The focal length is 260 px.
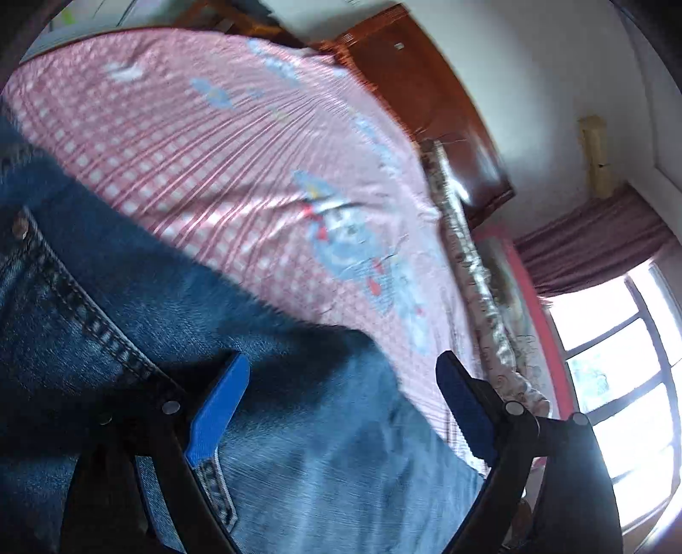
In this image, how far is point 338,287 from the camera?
0.777ft

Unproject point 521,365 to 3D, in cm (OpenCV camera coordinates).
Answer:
(91.2, 40.9, 105.3)

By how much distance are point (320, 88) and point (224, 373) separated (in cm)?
73.1

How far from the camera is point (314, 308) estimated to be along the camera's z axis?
19.7cm

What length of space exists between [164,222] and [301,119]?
1.033ft

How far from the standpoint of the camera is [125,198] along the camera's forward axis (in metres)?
0.098

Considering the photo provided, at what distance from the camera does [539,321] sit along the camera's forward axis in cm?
129.3

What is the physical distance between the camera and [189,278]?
102mm

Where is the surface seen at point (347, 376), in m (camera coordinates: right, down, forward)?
(0.004, 0.057, 0.158)

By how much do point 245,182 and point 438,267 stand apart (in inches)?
24.11

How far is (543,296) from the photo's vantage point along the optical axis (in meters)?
1.704

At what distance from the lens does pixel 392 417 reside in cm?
20.2

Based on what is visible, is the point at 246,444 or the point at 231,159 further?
the point at 231,159

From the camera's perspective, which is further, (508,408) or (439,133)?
(439,133)

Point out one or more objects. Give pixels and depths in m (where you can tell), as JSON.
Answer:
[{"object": "headboard", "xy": [418, 102], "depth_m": 1.386}, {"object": "window", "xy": [631, 375]}, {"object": "sheet", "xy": [222, 141], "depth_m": 0.179}, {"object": "jeans", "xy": [128, 307], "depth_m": 0.073}]

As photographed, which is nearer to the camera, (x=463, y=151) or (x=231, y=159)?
(x=231, y=159)

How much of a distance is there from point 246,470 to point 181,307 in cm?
8.1

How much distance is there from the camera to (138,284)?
7.9cm
